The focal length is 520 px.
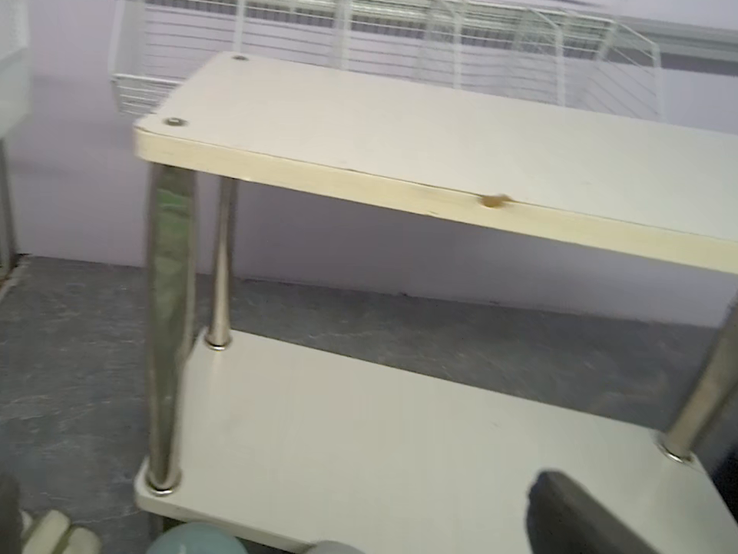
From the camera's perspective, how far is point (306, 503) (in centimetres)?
43.6

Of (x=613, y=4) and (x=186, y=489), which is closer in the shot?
(x=186, y=489)

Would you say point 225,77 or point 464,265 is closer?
point 225,77

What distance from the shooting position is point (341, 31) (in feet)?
1.971

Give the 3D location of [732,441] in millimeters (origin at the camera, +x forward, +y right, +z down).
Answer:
(655, 366, 154)

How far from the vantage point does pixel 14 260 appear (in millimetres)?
676

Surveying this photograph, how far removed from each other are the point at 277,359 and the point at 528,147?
0.328 meters

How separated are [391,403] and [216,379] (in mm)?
173

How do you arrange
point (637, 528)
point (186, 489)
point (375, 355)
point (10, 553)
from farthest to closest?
point (375, 355), point (637, 528), point (186, 489), point (10, 553)

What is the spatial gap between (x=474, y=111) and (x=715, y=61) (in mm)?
528

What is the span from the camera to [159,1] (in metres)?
0.538

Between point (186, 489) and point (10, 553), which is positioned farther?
point (186, 489)

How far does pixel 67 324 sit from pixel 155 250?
0.394 metres

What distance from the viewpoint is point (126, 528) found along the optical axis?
1.441ft

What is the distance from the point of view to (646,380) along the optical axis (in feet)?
2.591

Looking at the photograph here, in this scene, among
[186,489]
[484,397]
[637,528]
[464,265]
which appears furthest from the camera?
[464,265]

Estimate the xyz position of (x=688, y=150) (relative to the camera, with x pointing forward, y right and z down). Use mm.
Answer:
(379, 201, -80)

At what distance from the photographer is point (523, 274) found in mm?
855

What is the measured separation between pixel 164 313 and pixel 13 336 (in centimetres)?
37.7

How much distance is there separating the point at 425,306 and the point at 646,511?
35.0 cm

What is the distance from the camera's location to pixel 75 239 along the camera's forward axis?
687 millimetres

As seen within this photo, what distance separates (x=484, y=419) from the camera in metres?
0.559

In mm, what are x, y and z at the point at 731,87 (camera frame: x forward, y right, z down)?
(754, 453, -234)
